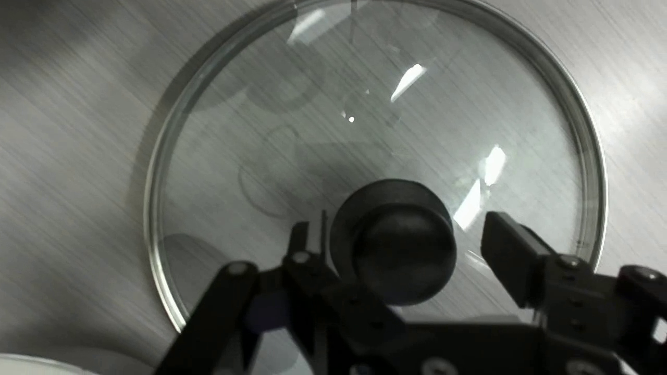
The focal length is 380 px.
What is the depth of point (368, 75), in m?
0.202
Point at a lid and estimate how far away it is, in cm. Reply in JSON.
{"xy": [350, 94], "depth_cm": 20.3}
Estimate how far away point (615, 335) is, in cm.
11.7
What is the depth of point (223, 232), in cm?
21.1
